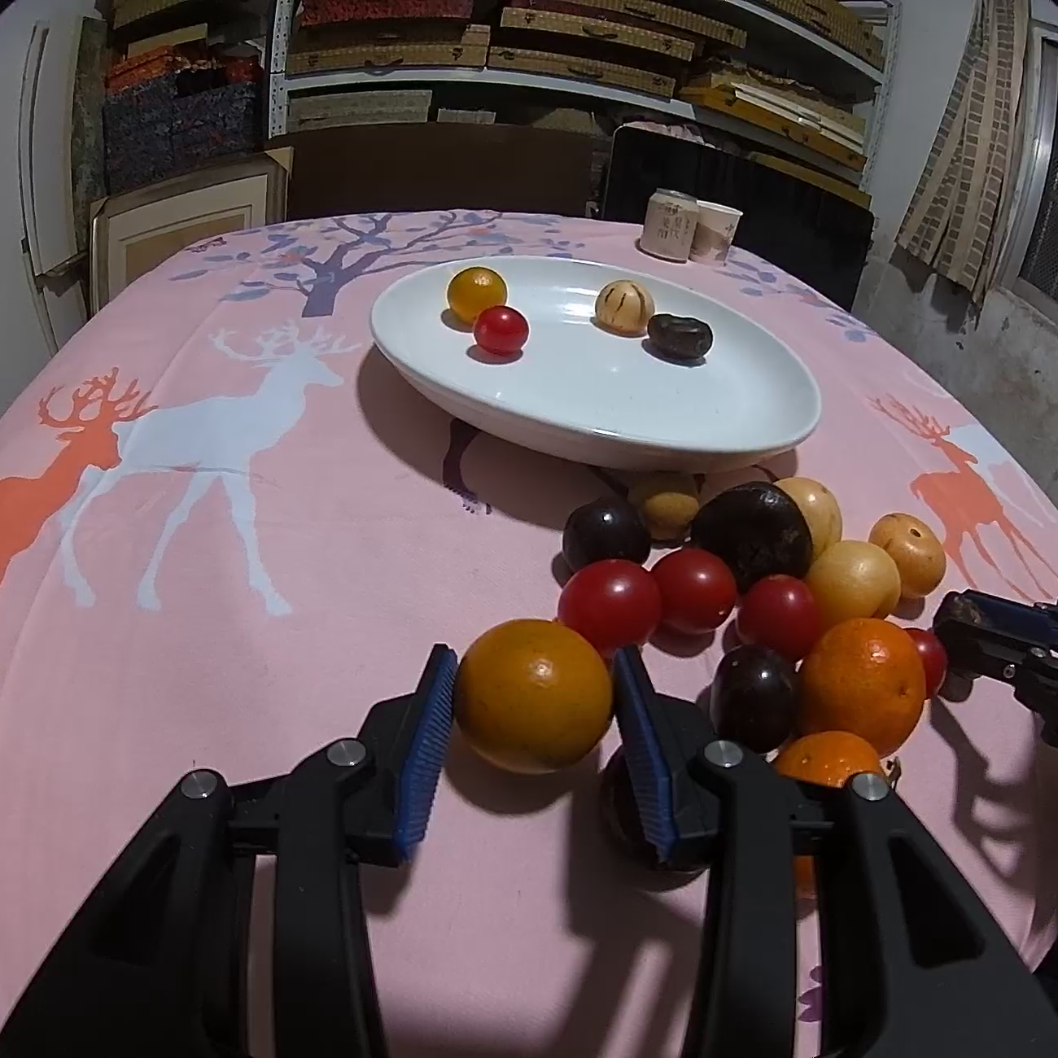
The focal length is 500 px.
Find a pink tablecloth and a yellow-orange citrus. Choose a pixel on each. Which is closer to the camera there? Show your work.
Pink tablecloth: at (214, 651), depth ~ 13.2 cm
Yellow-orange citrus: at (531, 706), depth ~ 10.1 cm
Compare the depths: 10.1 < 13.2
Closer to the camera: yellow-orange citrus
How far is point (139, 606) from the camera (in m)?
0.135
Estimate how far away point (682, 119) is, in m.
1.061
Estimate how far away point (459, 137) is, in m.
1.008
